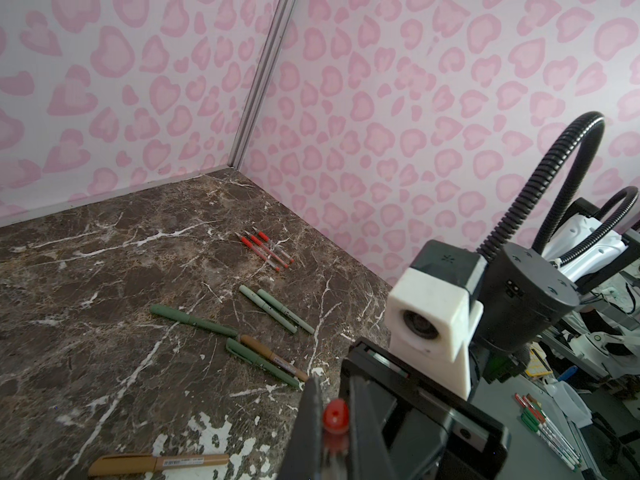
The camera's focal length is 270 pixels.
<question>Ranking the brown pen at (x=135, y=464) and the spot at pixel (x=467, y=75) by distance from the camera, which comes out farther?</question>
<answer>The spot at pixel (x=467, y=75)</answer>
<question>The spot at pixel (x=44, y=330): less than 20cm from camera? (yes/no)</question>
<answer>No</answer>
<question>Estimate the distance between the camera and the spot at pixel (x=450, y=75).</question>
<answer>Around 64.8cm</answer>
